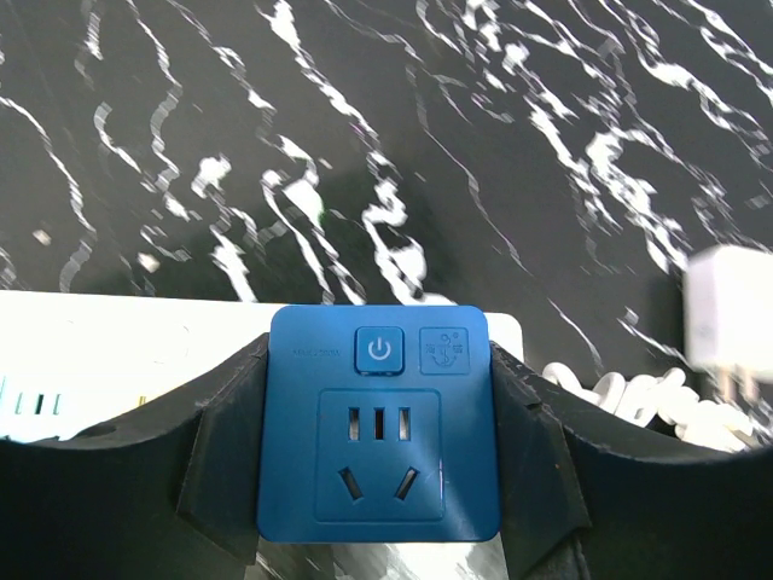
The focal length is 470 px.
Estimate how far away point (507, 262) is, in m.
0.24
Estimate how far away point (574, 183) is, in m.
0.26
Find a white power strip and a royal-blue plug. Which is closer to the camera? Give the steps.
White power strip: at (85, 359), depth ≈ 17.2 cm
Royal-blue plug: at (379, 452), depth ≈ 11.6 cm
Depths: 11.6 < 17.2
Answer: royal-blue plug
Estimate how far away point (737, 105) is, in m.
0.29
